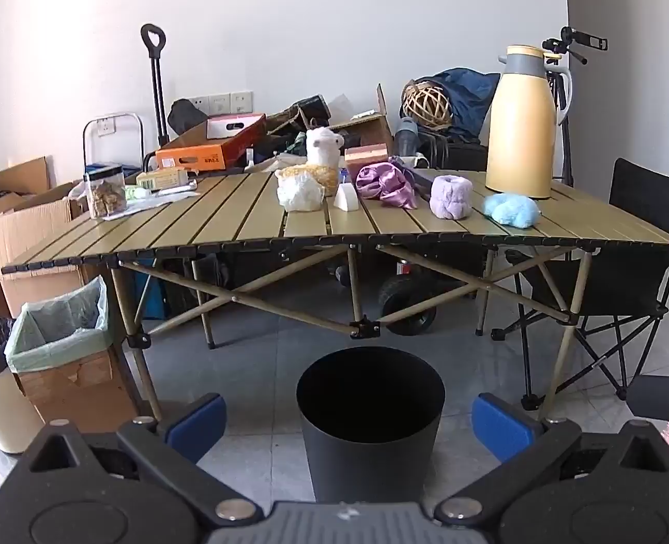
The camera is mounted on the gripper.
**Question:** What depth does the camera see the point at (117, 68) at? [centimeters] No need to be exact. Leave out the unit.
**Answer:** 126

**Question:** What depth does the camera see the point at (323, 48) at? [centimeters] No need to be exact. Leave out the unit.
**Answer:** 133

**Question:** What depth does the camera see the point at (633, 172) at? [centimeters] No need to be exact. Leave out the unit.
**Answer:** 79

